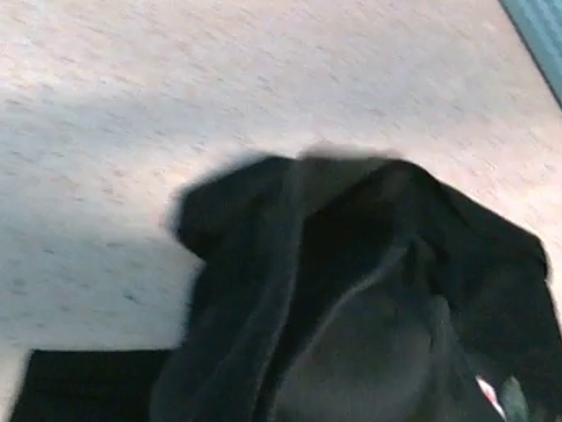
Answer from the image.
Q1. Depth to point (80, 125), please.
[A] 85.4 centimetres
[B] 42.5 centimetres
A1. B

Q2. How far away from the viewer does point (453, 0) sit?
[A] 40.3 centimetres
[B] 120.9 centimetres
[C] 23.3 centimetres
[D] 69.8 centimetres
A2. D

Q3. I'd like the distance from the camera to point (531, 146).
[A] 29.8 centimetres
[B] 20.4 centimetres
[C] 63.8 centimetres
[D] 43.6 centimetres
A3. C

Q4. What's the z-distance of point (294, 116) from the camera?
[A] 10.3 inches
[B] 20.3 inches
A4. B

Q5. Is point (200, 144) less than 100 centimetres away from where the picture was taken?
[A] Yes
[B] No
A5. A

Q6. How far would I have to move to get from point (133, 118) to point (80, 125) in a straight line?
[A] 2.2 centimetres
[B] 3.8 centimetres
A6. B

